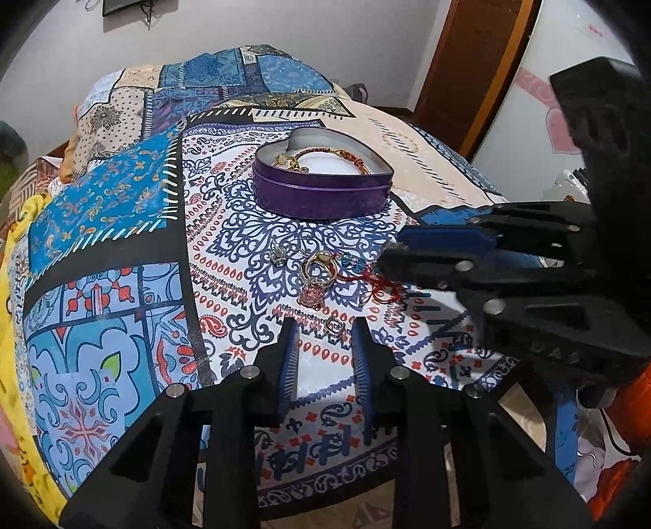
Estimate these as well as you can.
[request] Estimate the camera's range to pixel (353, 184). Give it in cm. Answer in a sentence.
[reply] Along the camera's viewing axis, pixel (353, 184) is 15.6 cm out.
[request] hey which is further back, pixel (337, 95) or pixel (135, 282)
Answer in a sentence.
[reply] Comparing pixel (135, 282) and pixel (337, 95), the more distant object is pixel (337, 95).
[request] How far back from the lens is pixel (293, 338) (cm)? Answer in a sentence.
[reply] The estimated depth of pixel (293, 338) from the camera is 10.5 cm.
